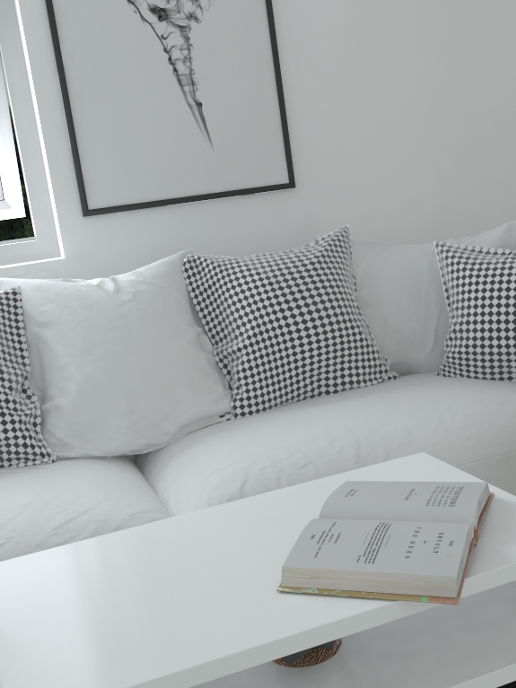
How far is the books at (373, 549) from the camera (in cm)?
112.6
